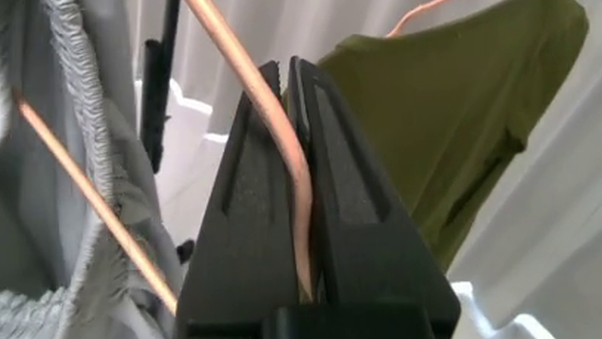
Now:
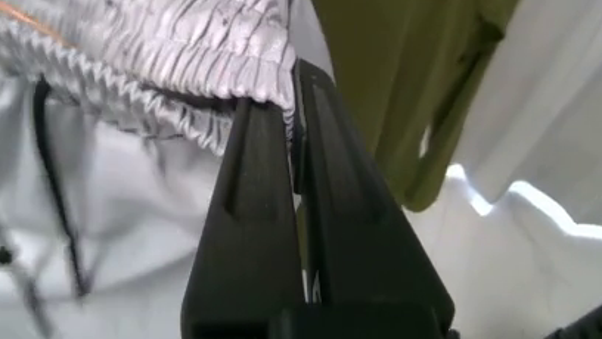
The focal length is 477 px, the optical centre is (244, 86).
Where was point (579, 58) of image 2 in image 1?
[598, 205]
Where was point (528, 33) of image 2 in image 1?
[554, 171]
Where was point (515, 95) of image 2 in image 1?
[533, 226]
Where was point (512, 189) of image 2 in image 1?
[517, 320]
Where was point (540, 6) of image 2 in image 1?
[569, 149]
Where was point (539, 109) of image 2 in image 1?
[554, 246]
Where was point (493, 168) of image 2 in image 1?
[499, 295]
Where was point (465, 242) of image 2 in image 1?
out of view
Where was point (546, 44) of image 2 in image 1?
[569, 186]
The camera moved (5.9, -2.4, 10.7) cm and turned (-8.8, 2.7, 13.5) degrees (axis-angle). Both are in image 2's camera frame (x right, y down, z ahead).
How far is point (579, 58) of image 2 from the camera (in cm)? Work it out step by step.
In image 1: (598, 205)
Lens distortion: too large to triangulate
Estimated depth ≈ 92.1 cm
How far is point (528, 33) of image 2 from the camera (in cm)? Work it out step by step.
In image 1: (554, 171)
Lens distortion: small
With the camera's turn undone = (554, 171) rotated by (8.8, -2.7, -13.5) degrees = (524, 27)
Shift in y = 27 - 33 = -6 px, too small to triangulate
Estimated depth ≈ 93.9 cm
